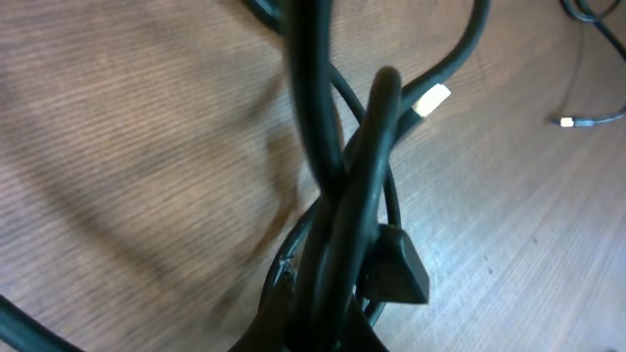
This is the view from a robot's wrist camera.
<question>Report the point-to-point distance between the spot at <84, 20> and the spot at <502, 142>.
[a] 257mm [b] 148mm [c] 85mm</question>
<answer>a</answer>
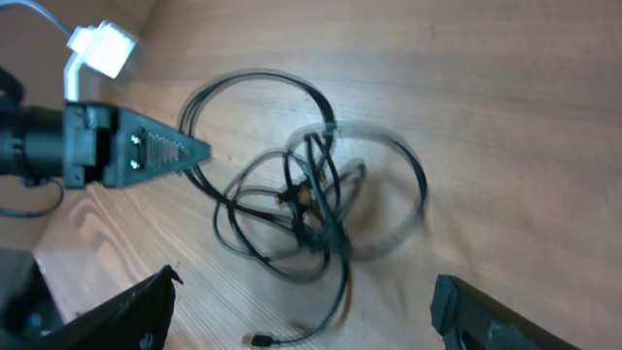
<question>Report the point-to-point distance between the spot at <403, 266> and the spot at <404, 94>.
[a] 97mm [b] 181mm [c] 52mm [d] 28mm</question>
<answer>b</answer>
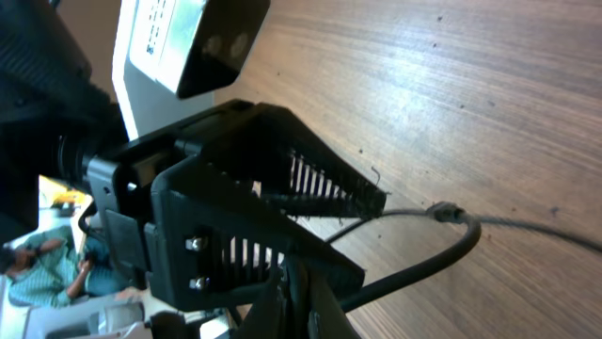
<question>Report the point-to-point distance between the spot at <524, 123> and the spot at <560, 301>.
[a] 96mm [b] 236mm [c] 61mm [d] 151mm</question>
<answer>d</answer>
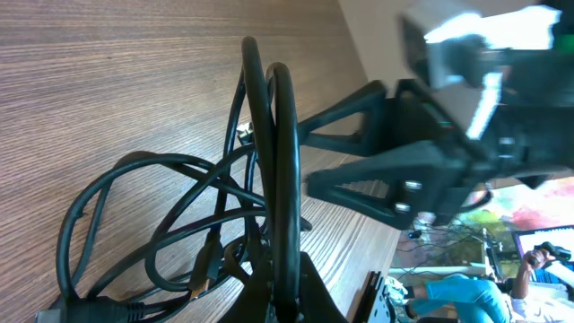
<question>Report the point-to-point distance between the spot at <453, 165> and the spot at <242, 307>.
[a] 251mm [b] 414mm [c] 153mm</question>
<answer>c</answer>
